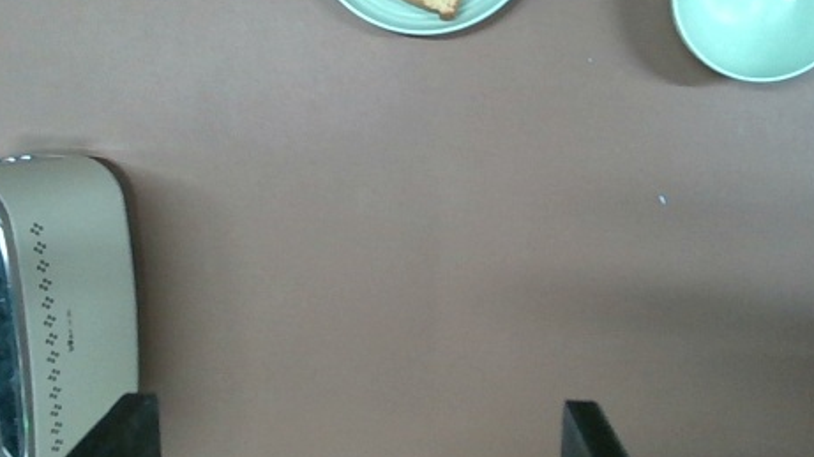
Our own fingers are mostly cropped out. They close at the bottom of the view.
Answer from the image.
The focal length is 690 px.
(1) Please estimate how far the toaster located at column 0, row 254 lies ahead of the gripper tips along its pointing axis. (Unit: cm) Just the number.
Solution: 28.7
(2) Lateral offset, tool tip to the toaster? (Unit: cm) Just the number. Use signs: + is right.
Solution: -25.8
